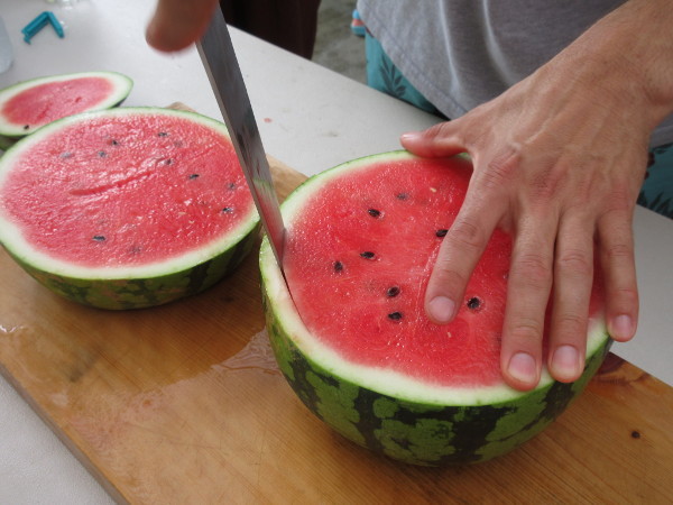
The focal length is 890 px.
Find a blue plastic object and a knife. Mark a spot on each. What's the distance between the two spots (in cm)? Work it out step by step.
Blue plastic object: pixel (40, 25), depth ≈ 102.6 cm
Knife: pixel (241, 126), depth ≈ 52.3 cm
Gap in the image plane ≈ 34.3 cm
Depth gap = 102.6 - 52.3 = 50.3 cm
Total distance = √(gap in the image plane² + depth gap²) = √(34.3² + 50.3²) = 60.9 cm
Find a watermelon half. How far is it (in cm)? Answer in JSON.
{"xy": [388, 327], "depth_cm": 51.8}
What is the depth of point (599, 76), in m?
0.578
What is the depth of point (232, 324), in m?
0.636
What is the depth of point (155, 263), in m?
0.607
